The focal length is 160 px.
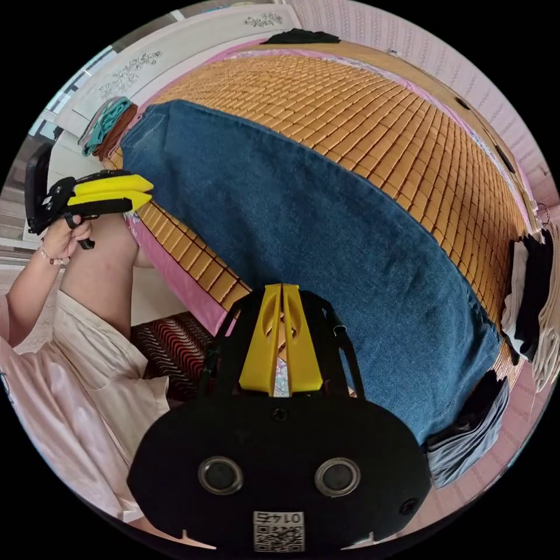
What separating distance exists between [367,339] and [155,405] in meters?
0.344

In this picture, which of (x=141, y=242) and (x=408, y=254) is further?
(x=141, y=242)

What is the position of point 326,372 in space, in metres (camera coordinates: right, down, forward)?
(0.019, 0.037, 0.062)

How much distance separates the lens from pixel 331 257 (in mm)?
191

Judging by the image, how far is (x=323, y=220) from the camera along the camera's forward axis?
192 millimetres

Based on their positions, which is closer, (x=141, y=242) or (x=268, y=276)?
(x=268, y=276)

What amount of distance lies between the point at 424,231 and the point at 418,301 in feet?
0.325

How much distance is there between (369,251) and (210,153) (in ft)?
0.982

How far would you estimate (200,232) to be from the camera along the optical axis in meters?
0.222

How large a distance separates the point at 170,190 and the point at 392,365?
461 millimetres

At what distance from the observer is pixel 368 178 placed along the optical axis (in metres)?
0.200

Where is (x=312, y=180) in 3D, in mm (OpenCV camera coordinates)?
(42, -143, 195)

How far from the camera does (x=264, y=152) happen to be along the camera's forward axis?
8.08 inches

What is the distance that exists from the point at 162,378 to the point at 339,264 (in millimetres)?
386

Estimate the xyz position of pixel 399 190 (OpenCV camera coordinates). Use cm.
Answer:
(18.6, -14.9, 19.1)

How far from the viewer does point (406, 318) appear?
177 millimetres

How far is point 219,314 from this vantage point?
228 mm

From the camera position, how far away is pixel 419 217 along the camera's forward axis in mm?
185

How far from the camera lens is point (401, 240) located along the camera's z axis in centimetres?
17.7

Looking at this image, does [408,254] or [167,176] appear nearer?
[408,254]

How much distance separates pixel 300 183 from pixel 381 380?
0.967 feet
